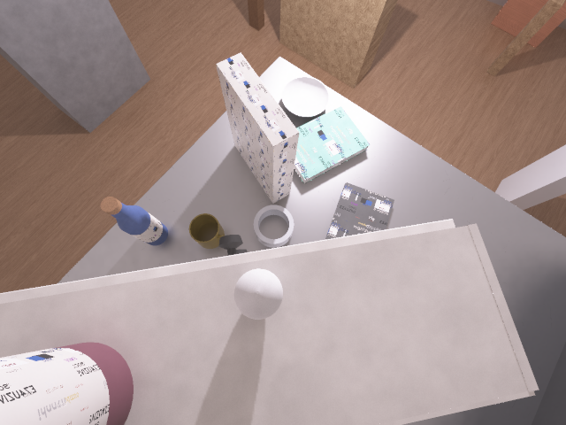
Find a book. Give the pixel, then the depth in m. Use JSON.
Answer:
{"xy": [327, 144], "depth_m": 0.825}

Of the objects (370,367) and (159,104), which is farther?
(159,104)

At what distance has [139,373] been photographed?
260 millimetres

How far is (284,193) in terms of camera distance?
0.78 meters

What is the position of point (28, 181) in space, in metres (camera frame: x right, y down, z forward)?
(-1.368, -0.164, 1.613)

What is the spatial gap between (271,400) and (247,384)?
0.02 meters

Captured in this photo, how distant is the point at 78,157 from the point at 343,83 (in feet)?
5.28

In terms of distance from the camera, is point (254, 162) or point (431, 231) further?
point (254, 162)

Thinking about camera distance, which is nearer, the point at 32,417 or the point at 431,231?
the point at 32,417

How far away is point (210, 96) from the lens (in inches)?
71.44

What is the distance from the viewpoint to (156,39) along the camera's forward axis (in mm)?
1933

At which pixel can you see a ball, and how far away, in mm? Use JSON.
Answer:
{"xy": [258, 294], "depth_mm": 242}

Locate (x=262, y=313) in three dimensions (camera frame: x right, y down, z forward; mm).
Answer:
(-17, 83, 246)

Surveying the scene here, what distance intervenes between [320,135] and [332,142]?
0.131 feet

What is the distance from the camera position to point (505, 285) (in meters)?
0.75

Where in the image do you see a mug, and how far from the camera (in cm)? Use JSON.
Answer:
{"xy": [206, 230], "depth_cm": 76.5}

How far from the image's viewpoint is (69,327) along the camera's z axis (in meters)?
0.27

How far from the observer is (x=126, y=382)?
247 millimetres

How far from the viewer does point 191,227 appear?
702 mm

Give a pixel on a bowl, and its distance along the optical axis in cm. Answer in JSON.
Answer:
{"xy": [305, 96], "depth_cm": 89.8}

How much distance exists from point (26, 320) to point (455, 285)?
0.40 m
